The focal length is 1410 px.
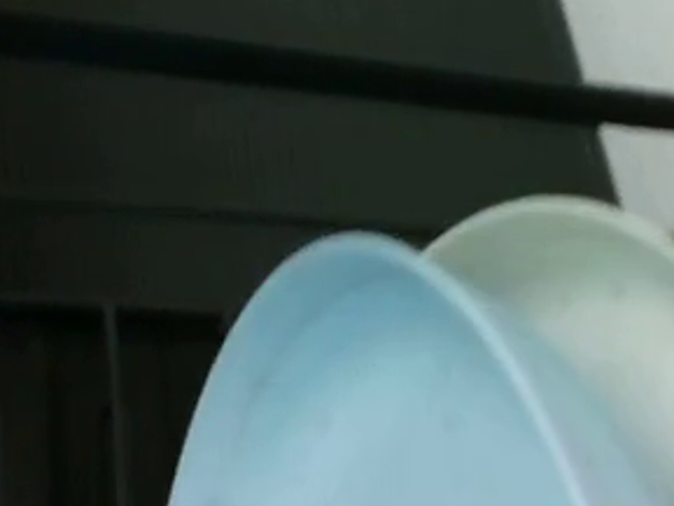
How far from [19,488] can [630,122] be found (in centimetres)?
16.3

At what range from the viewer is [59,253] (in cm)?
37.9

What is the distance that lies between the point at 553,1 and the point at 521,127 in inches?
2.57

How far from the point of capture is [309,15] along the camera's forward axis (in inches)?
18.04

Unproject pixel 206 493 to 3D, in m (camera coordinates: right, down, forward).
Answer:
(-0.026, 0.048, 0.290)

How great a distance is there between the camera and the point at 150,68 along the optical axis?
0.904 ft

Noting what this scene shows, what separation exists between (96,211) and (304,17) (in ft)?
0.350

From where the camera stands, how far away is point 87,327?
1.186 ft

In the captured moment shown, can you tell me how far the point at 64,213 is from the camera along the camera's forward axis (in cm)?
39.0

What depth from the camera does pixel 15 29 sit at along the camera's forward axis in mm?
265

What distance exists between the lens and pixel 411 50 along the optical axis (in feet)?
1.522

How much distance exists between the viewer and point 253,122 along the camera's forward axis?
0.428 meters

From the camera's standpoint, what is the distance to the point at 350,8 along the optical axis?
18.34 inches

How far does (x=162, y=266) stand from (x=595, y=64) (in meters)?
0.228

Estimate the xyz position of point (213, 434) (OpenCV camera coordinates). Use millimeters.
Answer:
(-24, 36, 285)

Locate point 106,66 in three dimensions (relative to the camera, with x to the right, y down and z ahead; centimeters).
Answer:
(-4.4, -3.6, 27.2)

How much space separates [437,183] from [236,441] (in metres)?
0.172

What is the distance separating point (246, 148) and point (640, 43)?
179 mm
